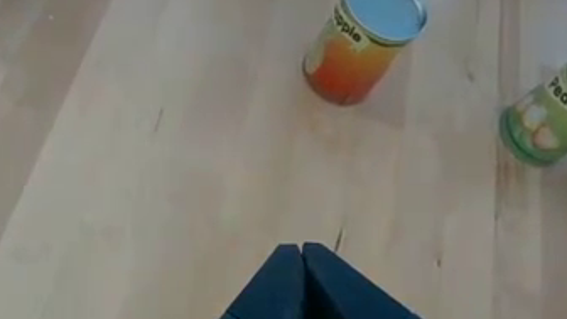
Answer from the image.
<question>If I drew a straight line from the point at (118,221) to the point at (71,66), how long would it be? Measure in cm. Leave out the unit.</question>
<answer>13.7</answer>
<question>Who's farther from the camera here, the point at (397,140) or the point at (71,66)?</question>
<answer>point at (397,140)</answer>
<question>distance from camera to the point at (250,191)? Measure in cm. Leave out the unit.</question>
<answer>43.4</answer>
